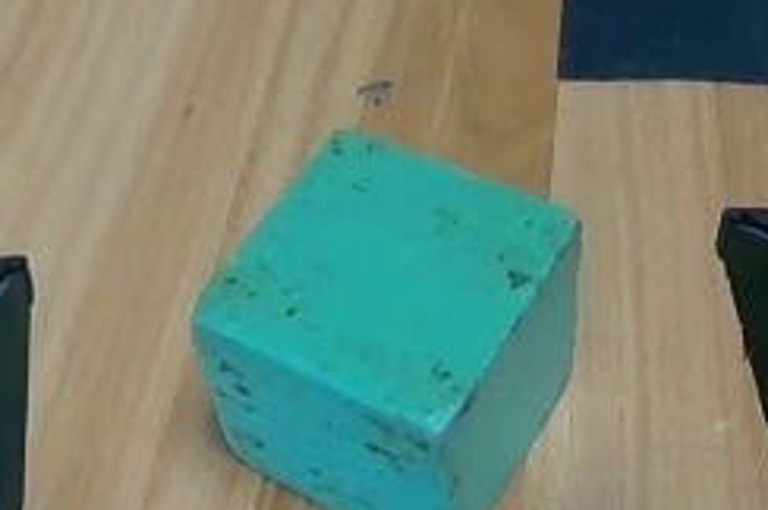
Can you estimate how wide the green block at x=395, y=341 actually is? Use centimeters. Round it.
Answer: 6 cm
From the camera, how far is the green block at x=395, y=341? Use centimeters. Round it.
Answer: 17 cm
